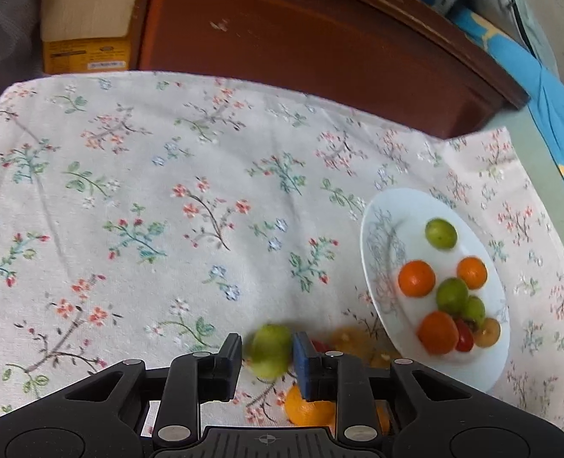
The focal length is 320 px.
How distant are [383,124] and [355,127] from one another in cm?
5.0

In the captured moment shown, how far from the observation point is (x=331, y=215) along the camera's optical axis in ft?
0.847

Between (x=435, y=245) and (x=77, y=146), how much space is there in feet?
1.052

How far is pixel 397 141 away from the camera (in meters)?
0.375

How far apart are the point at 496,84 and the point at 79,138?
44.6 centimetres

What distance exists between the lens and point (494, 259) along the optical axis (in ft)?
1.126

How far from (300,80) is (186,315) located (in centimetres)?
25.5

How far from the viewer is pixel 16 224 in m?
0.150

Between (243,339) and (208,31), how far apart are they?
0.253 m

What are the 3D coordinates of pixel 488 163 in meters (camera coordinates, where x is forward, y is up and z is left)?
(0.370, 0.099, -0.287)

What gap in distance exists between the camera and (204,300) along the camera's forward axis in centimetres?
17.8

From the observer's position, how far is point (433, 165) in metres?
0.375

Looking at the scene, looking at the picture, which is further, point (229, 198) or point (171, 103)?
point (171, 103)

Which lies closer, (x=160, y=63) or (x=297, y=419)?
(x=297, y=419)

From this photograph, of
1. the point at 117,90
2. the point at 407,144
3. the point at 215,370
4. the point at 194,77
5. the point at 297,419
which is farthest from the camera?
the point at 407,144

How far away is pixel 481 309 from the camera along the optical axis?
0.233m

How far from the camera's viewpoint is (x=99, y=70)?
1.152 feet

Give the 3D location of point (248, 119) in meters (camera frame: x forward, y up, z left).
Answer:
(0.278, 0.100, 0.029)

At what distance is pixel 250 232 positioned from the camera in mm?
215

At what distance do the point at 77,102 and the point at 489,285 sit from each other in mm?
442

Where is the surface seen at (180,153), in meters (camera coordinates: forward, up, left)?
(0.232, 0.059, 0.077)

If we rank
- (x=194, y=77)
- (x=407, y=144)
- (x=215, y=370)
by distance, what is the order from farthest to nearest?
(x=407, y=144), (x=194, y=77), (x=215, y=370)
